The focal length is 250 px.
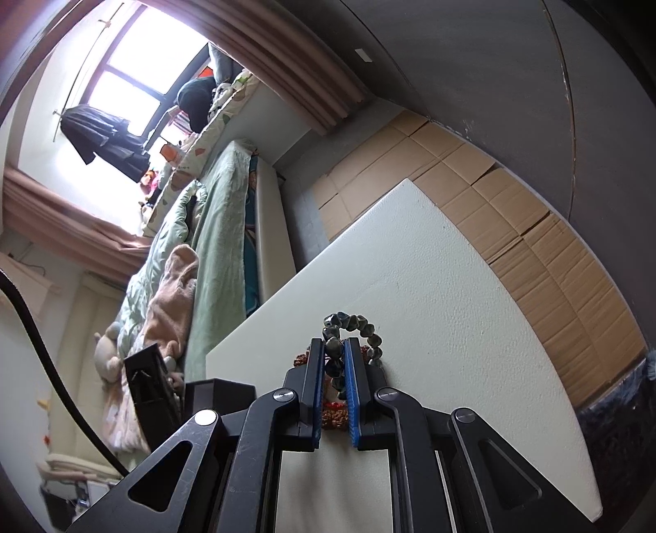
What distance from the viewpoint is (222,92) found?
1.220m

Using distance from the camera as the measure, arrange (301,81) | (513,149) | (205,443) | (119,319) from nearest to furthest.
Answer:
(205,443)
(513,149)
(301,81)
(119,319)

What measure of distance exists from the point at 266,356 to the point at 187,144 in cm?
199.9

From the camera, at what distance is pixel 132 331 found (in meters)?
0.967

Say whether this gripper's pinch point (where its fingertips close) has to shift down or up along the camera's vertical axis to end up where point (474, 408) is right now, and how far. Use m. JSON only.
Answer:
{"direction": "down", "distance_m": 0.047}

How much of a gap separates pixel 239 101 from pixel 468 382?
1679 millimetres

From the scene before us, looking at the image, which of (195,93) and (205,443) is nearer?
(205,443)

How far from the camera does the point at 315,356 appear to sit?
0.104m

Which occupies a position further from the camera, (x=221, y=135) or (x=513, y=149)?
(x=221, y=135)

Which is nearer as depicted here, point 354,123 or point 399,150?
point 399,150

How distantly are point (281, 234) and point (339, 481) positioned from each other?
922 millimetres

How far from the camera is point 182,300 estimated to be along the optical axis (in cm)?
53.5

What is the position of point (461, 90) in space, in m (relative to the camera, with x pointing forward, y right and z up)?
(0.484, 0.360, 0.534)

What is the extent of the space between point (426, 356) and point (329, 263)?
15.3 cm

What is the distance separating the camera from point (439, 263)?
191mm

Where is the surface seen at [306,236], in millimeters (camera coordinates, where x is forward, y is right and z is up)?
(1141, -116, 209)

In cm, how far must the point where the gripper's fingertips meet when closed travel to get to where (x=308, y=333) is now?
13.9

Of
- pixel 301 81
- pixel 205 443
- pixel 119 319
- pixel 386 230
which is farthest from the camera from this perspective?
pixel 119 319

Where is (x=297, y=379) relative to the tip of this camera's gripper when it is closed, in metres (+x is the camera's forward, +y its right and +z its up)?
(-0.037, -0.014, -0.001)

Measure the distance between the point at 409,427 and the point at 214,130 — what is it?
5.709 ft

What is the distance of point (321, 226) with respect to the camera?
1092 millimetres

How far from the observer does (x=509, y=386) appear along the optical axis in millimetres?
121

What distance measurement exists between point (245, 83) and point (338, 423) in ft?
5.473

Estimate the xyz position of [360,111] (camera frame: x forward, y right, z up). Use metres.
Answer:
(1.301, 0.175, 1.054)

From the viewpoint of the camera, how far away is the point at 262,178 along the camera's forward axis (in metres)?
1.207

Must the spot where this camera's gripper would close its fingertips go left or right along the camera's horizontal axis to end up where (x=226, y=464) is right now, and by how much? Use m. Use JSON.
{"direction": "left", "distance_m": 0.034}

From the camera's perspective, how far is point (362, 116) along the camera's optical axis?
49.69 inches
